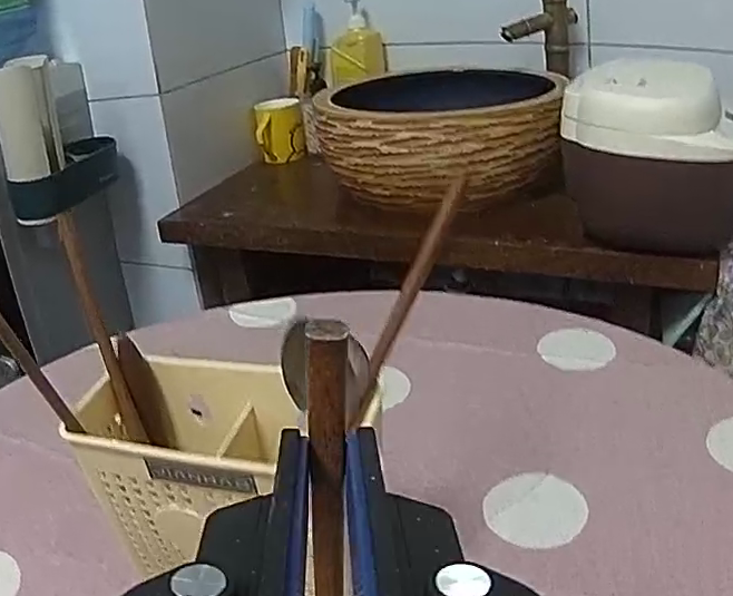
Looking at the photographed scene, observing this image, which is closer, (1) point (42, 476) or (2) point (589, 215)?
(1) point (42, 476)

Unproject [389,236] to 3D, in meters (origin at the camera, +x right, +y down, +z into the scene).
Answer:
(0.029, -0.078, 0.869)

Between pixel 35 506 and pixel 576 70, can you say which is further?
pixel 576 70

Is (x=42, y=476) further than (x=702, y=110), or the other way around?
(x=702, y=110)

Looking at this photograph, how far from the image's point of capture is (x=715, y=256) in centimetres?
72.5

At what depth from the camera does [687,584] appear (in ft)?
1.155

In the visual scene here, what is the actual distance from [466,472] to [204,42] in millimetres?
876

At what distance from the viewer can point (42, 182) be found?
875 millimetres

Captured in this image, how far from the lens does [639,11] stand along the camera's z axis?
1.024 meters

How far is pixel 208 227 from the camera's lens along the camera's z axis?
0.978 metres

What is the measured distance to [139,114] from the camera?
39.97 inches

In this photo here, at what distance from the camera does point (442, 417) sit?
1.737 feet

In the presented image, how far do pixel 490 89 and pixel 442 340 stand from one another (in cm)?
61.7

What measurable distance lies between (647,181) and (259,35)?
2.656ft

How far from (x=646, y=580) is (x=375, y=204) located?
0.675m

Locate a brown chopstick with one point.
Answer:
(324, 404)

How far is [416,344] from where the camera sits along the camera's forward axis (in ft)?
2.062

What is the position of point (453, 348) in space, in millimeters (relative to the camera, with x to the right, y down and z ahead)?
(79, 45, 614)
